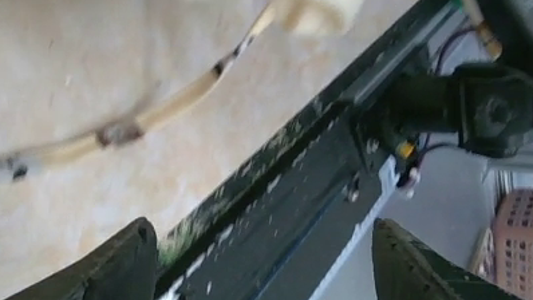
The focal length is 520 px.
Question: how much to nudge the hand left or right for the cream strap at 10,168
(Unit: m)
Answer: Something like 0.120 m left.

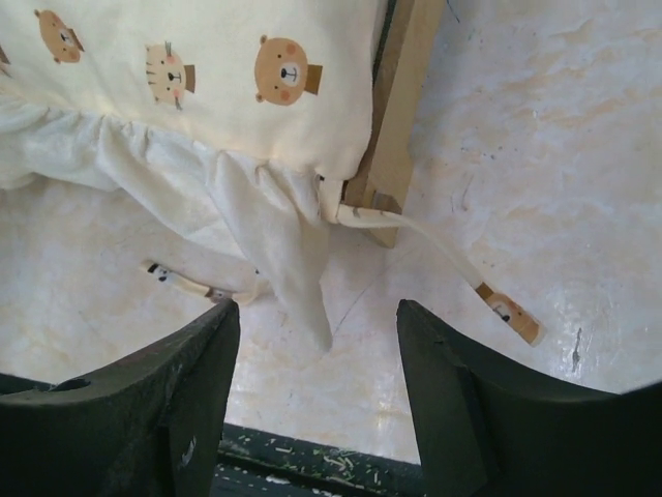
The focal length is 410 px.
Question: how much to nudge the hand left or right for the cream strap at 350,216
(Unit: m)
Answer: Something like 0.013 m right.

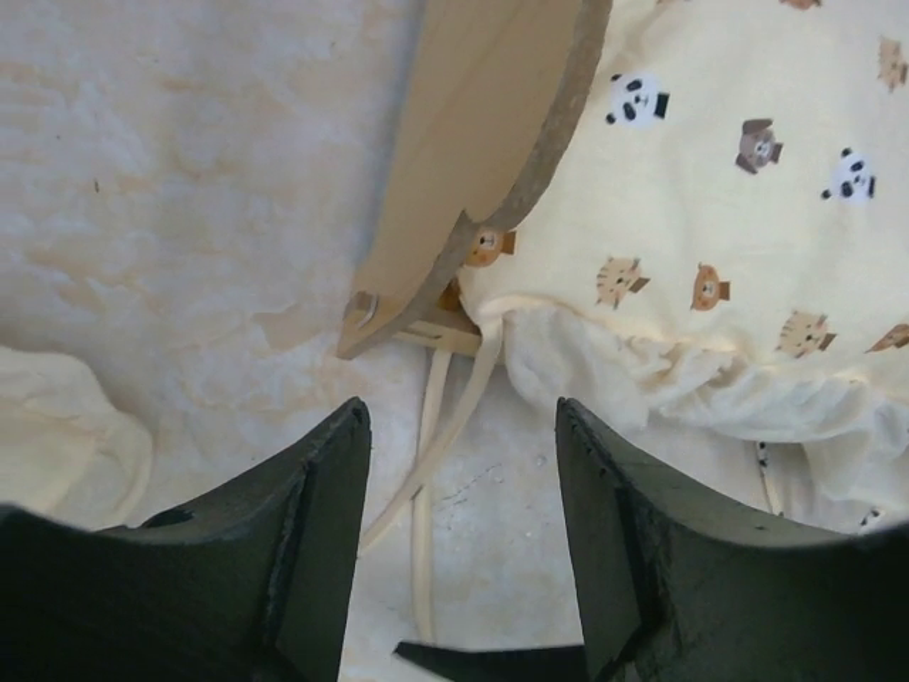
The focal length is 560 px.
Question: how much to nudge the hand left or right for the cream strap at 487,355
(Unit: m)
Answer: Something like 0.012 m right.

